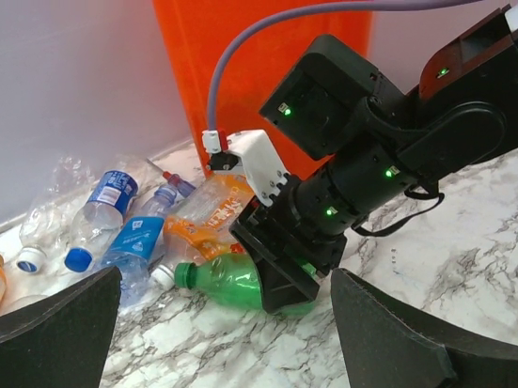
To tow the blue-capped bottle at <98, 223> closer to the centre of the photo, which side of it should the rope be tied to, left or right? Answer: Right.
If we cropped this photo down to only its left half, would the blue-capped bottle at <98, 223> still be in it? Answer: Yes.
